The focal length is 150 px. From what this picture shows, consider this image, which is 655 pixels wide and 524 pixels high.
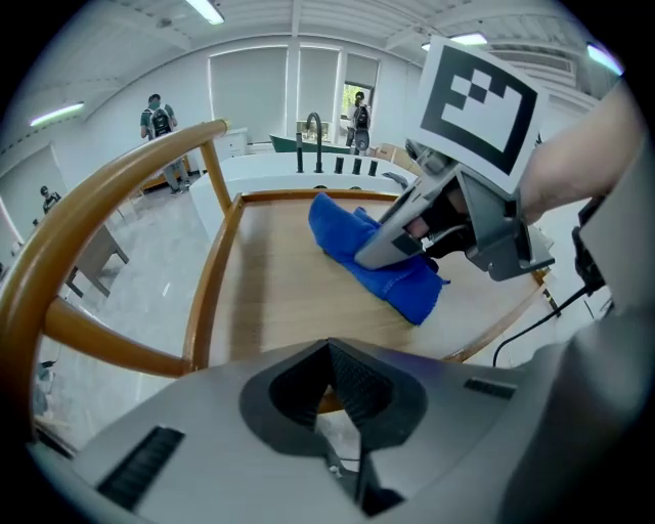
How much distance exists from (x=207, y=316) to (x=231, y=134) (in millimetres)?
3470

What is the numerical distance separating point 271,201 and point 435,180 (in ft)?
0.81

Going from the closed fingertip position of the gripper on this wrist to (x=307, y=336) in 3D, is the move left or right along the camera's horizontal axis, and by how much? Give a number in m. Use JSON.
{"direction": "left", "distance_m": 0.025}

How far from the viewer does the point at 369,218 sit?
0.531 feet

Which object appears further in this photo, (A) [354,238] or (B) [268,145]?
(B) [268,145]

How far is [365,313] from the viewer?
14.4 cm

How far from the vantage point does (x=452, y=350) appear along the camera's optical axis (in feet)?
0.40

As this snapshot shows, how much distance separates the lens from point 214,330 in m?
0.12

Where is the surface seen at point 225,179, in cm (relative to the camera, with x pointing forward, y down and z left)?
(63.9, -42.1, 50.4)

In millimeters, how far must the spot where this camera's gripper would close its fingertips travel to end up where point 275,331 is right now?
55

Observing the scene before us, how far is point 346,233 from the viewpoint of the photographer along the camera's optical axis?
0.513ft

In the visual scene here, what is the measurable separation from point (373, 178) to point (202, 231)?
60.69 inches

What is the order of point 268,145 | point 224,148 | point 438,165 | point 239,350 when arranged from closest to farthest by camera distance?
point 438,165 → point 239,350 → point 224,148 → point 268,145

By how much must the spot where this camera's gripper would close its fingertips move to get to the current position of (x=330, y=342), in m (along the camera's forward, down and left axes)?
(-0.010, 0.001, 0.006)

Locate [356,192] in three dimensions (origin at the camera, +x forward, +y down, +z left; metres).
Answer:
(0.268, -0.131, -0.055)

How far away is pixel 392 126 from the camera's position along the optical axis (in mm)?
2793

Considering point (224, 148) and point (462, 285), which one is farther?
point (224, 148)

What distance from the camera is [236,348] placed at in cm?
11.2

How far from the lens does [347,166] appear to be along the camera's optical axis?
875 mm

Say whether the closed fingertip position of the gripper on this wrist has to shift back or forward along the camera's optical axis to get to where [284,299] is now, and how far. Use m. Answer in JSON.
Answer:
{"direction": "forward", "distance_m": 0.036}

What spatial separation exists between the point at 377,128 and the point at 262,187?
12.401 ft

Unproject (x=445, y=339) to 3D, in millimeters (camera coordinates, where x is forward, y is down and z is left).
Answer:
(128, 78, -123)

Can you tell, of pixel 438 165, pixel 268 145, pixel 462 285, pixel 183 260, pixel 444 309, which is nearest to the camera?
pixel 438 165

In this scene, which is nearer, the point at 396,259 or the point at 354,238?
the point at 396,259

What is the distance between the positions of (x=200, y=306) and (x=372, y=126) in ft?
14.12

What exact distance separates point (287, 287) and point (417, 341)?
0.456 feet

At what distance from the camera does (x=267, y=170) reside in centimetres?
73.4
